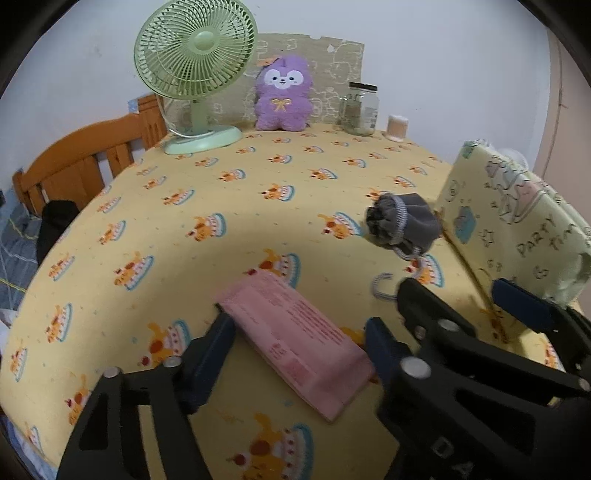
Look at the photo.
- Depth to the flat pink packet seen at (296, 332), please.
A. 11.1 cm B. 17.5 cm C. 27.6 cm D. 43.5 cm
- A.
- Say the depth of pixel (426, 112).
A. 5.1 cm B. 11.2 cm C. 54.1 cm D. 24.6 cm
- C.
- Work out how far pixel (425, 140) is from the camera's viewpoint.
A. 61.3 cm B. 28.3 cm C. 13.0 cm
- A.
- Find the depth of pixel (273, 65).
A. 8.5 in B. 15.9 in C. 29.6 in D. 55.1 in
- B.
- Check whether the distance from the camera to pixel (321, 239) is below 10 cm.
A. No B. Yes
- A.
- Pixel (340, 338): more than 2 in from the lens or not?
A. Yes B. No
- A.
